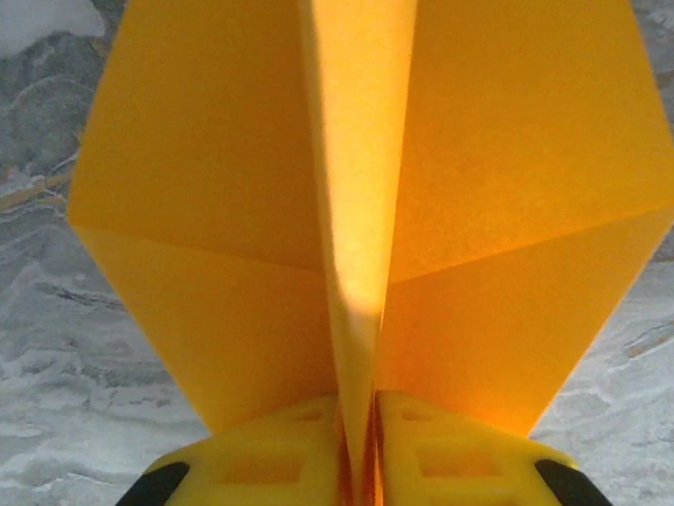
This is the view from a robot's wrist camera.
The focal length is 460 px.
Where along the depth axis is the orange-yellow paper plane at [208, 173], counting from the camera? 0.071 meters
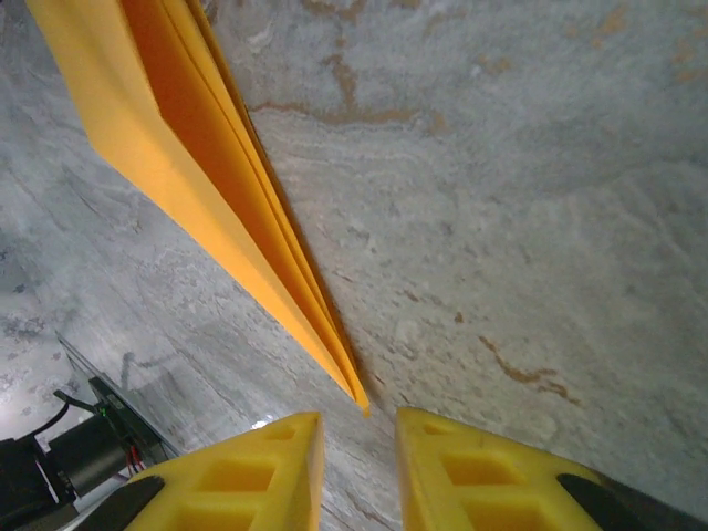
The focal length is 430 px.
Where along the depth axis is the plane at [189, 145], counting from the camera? 0.100 meters
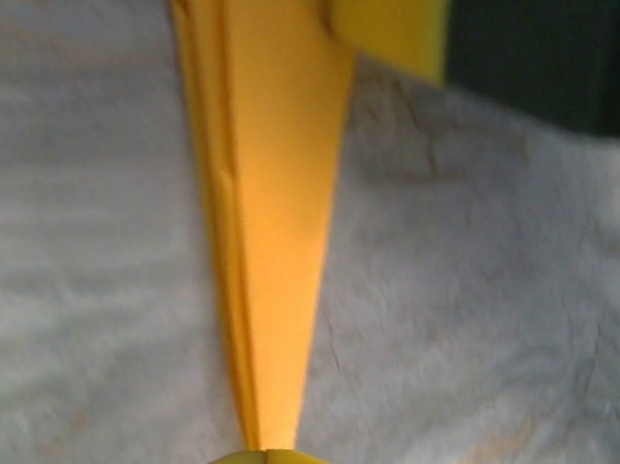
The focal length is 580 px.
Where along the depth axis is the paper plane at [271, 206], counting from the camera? 0.144 meters
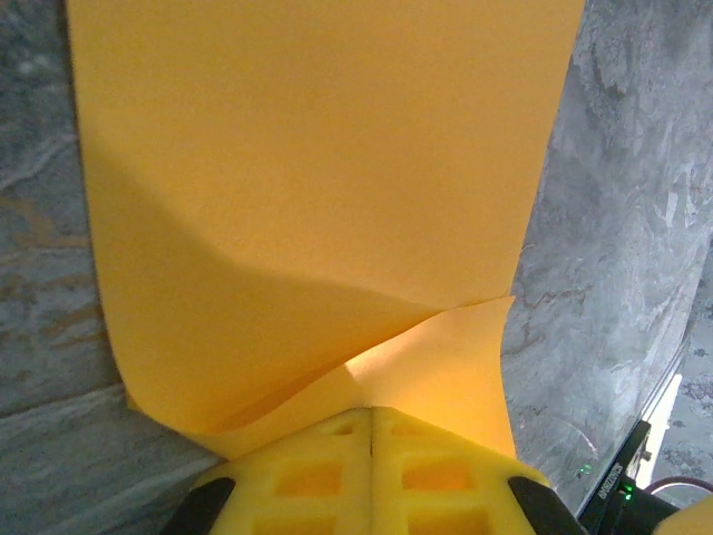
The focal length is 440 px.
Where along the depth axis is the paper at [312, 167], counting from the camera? 0.068 meters
